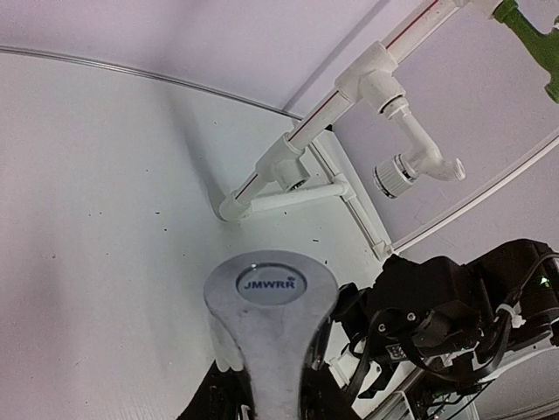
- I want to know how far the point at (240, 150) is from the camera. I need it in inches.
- 22.4 inches.
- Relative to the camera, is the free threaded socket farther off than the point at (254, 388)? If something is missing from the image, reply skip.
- Yes.
